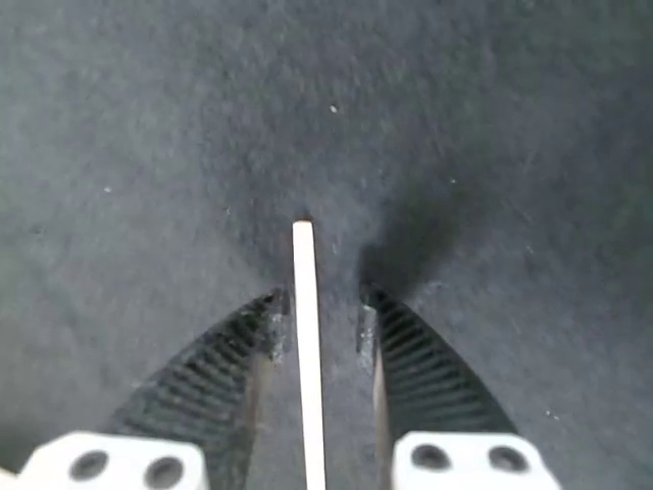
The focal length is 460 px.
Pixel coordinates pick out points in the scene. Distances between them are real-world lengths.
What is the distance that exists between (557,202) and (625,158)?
0.02 metres

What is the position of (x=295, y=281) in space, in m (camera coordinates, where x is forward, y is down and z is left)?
(0.125, 0.012, 0.007)

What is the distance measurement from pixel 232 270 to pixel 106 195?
0.120 feet

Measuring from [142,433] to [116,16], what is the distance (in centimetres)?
8.4

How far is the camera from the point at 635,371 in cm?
12.9

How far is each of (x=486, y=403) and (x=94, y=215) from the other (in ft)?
0.34

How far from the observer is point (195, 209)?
0.386 feet

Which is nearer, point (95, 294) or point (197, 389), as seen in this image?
point (197, 389)

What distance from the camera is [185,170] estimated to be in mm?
113

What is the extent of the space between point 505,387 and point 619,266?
1.81 inches

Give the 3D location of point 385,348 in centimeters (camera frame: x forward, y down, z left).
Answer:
(10.3, 2.5, -1.4)

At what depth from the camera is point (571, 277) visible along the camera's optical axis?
117 mm

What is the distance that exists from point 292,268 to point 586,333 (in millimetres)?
80

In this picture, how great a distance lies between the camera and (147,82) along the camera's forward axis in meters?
0.10

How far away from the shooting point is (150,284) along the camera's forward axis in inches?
5.08

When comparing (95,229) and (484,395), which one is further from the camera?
(95,229)

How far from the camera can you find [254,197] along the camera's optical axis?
4.51 inches

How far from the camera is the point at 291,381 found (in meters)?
0.14

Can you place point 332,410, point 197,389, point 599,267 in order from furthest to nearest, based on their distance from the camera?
point 332,410 > point 599,267 > point 197,389

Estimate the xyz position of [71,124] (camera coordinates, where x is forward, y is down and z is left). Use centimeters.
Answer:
(11.0, -2.7, 5.9)

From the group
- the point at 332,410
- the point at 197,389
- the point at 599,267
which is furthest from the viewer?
the point at 332,410

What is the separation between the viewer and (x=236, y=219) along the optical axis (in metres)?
0.12

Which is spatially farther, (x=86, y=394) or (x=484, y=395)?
(x=86, y=394)
